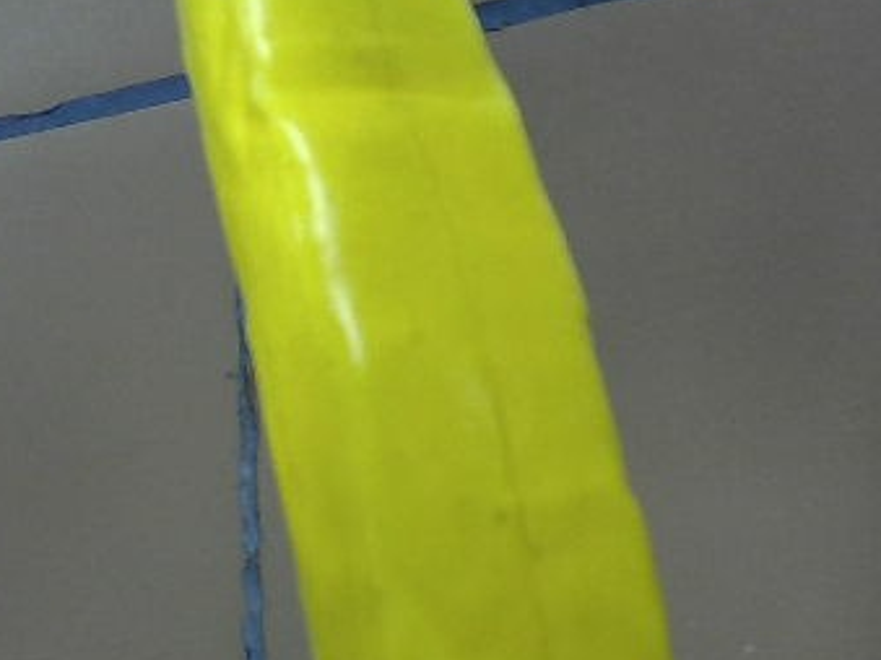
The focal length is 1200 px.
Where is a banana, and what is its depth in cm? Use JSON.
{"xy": [466, 518], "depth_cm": 12.0}
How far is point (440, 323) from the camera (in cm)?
12.3
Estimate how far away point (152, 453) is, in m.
0.44
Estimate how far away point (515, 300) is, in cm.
12.7
